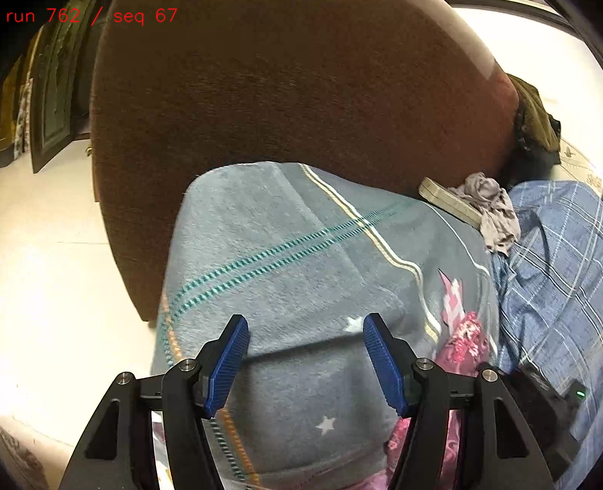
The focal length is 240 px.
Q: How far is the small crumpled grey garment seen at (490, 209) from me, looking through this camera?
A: Approx. 34.6 centimetres.
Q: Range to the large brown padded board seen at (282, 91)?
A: Approx. 21.9 centimetres.
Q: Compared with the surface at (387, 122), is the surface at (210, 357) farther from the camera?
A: No.
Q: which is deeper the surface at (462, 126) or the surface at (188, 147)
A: The surface at (462, 126).
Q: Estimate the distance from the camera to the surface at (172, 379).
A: Approx. 6.0 centimetres.
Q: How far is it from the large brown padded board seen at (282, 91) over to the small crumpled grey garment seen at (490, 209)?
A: Approx. 41.7 centimetres.
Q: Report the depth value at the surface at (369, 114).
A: Approx. 25.8 centimetres.
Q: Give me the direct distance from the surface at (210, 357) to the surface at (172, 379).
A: Approx. 1.9 centimetres.
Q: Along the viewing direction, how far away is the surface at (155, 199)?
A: Approx. 26.0 centimetres.
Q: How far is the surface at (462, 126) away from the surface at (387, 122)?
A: Approx. 15.7 centimetres.
